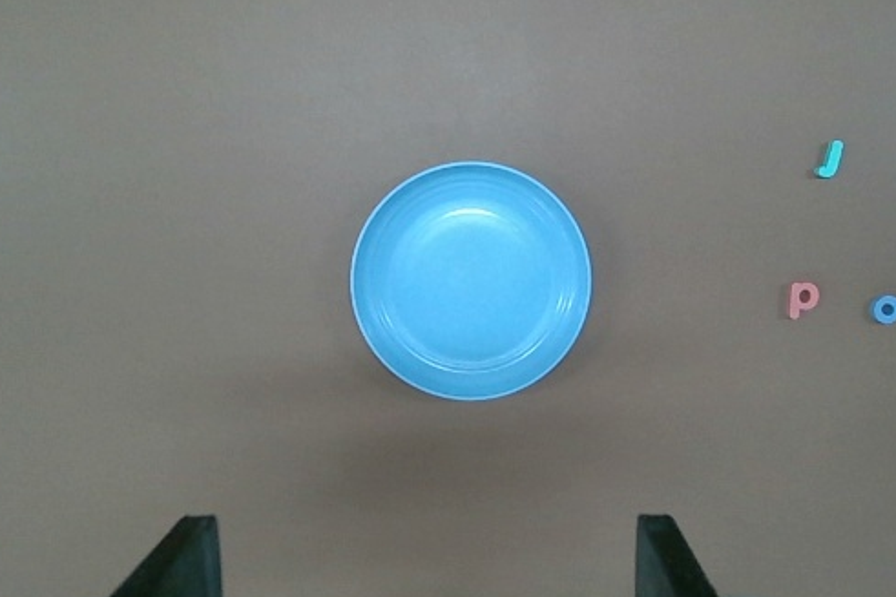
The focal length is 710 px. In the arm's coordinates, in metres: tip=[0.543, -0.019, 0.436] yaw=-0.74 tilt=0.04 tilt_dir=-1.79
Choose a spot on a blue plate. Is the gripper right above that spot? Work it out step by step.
Blue plate: pixel (471, 263)
Going straight down, the gripper lands at: (451, 272)
Gap right in the picture ≈ 0.018 m
Gap up in the picture ≈ 0.007 m
Picture right, in the arm's axes = (cos(yaw), sin(yaw)) = (cos(-0.74), sin(-0.74)) = (0.738, -0.674)
Picture up, in the arm's axes = (-sin(yaw), cos(yaw)) = (0.674, 0.738)
Move = gap right × picture right + gap up × picture up = 0.018 × (0.738, -0.674) + 0.007 × (0.674, 0.738) = (0.018, -0.007) m
Goal = tip + move = (0.543, -0.019) + (0.018, -0.007) = (0.561, -0.026) m
Distance to move = √(0.018² + (-0.007)²) = 0.019 m
Lined up (within 0.02 m)? 0.019 < 0.02, so yes
